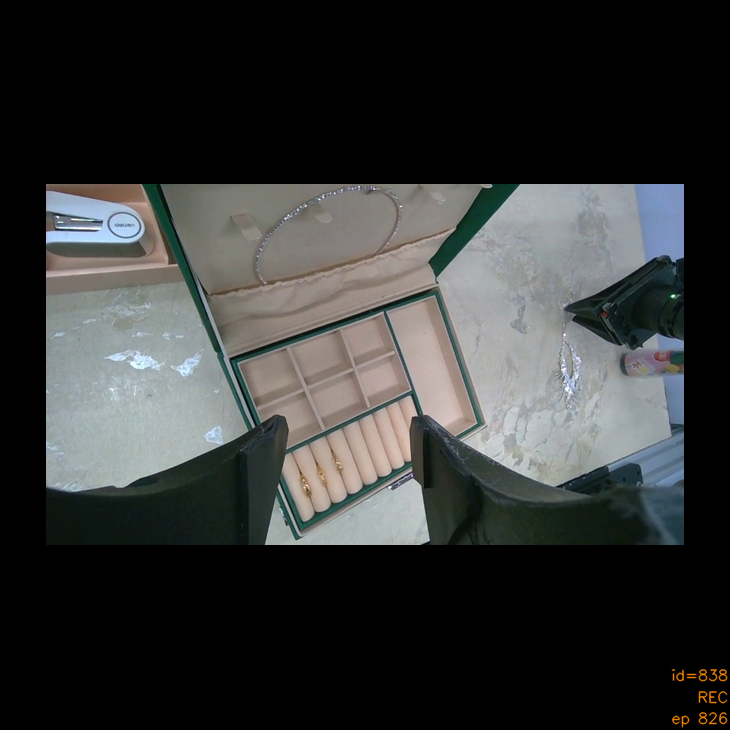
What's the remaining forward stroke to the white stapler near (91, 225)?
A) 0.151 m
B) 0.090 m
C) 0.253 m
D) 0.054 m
A
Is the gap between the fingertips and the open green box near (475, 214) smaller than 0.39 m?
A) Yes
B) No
A
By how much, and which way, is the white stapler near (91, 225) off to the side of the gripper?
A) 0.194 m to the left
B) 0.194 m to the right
A
